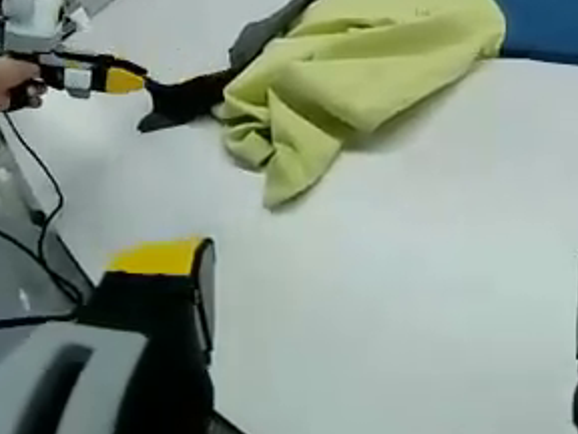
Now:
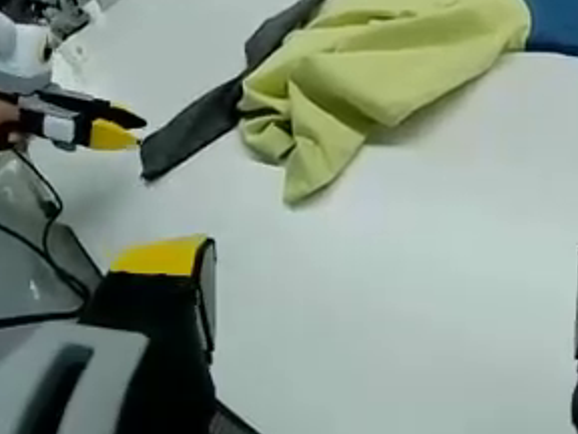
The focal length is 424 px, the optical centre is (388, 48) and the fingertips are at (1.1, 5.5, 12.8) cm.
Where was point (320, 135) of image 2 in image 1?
[298, 142]
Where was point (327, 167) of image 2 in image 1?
[306, 173]
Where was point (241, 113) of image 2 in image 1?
[223, 120]
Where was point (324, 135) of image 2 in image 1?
[302, 142]
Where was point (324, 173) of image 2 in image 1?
[303, 179]
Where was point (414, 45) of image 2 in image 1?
[391, 52]
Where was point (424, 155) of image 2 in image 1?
[402, 161]
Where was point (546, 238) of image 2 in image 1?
[523, 240]
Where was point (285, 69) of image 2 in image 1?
[265, 77]
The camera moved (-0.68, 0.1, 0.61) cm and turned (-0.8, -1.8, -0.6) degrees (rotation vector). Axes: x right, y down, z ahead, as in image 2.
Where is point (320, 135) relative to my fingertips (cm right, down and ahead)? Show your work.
Match in image 1: (298, 142)
Lens distortion: small
With the camera's turn undone = (298, 142) rotated by (0.8, 1.8, 0.6) degrees = (311, 134)
Shift in x = 311 - 320 = -9 px, too small to triangulate
Depth by eye ~ 26.6 cm
Right of the camera ~ -4.4 cm
Down from the camera ~ 5.6 cm
From the fingertips = (right, down, depth) - fingertips = (-4.4, 5.6, 26.6) - (1.1, 5.5, 12.8) = (-5.5, 0.1, 13.8) cm
Between the fingers? no
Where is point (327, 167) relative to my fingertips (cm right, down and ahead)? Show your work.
Match in image 1: (306, 173)
Lens distortion: small
With the camera's turn undone = (306, 173) rotated by (0.8, 1.8, 0.6) degrees = (319, 165)
Shift in x = 319 - 327 = -8 px, too small to triangulate
Depth by eye ~ 25.4 cm
Right of the camera ~ -3.8 cm
Down from the camera ~ 7.4 cm
From the fingertips = (right, down, depth) - fingertips = (-3.8, 7.4, 25.4) - (1.1, 5.5, 12.8) = (-4.9, 1.9, 12.6) cm
Between the fingers? no
